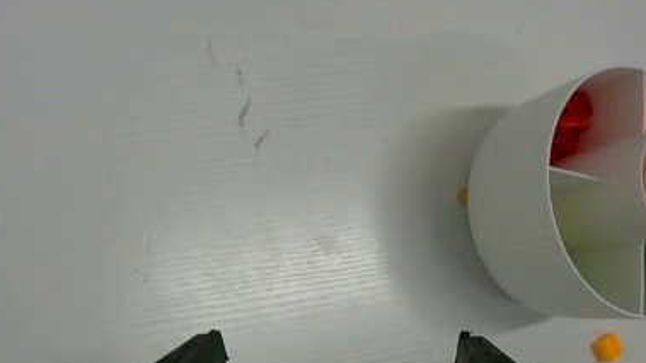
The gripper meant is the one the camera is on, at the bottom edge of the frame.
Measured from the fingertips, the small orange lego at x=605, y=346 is 0.378 metres away.
